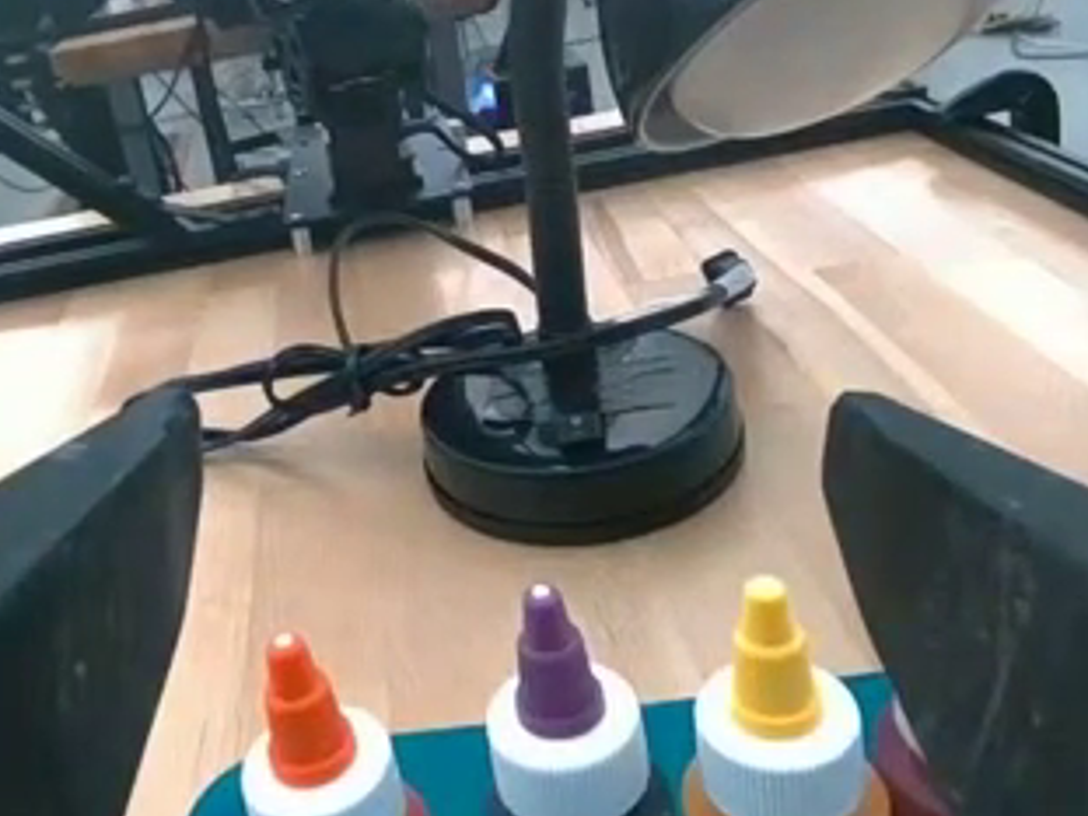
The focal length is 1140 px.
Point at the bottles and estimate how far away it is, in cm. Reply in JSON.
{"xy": [554, 709], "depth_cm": 19.0}
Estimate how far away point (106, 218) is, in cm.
75.5
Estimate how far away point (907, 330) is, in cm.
50.4
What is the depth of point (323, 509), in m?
0.45
